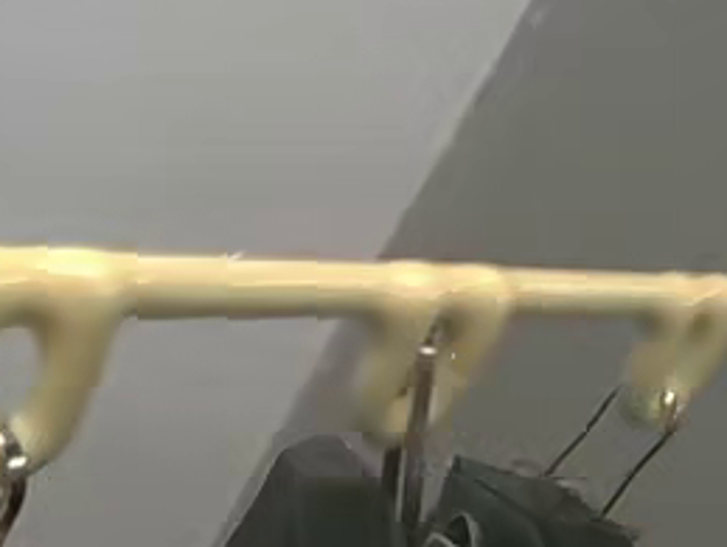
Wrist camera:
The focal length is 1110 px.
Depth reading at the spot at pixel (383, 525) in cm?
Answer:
7.8 cm
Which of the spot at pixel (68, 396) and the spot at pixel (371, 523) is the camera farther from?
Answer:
The spot at pixel (68, 396)
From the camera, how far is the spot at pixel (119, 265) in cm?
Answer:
9.3 cm
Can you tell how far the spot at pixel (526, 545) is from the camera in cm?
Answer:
7.8 cm
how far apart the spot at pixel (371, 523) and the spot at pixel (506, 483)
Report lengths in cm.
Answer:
1.4 cm
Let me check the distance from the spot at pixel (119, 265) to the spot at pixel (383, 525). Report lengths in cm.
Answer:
3.2 cm
